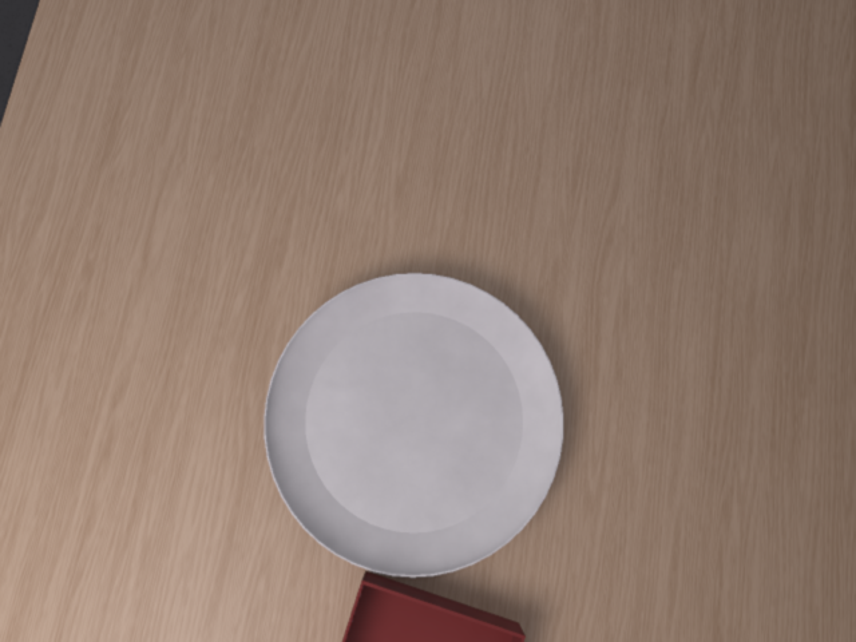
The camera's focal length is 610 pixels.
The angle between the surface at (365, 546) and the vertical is 59 degrees.
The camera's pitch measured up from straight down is 10 degrees.
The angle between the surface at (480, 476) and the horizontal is 0 degrees.
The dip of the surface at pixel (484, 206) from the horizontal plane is 0 degrees.
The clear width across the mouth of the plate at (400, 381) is 25.6 cm.
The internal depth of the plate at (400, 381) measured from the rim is 2.2 cm.
